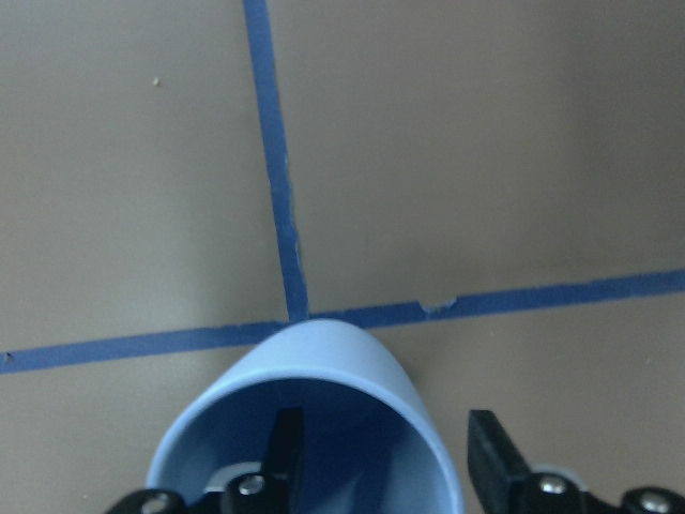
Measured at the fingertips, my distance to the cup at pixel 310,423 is 73 mm.
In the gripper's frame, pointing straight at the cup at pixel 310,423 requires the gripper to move down.
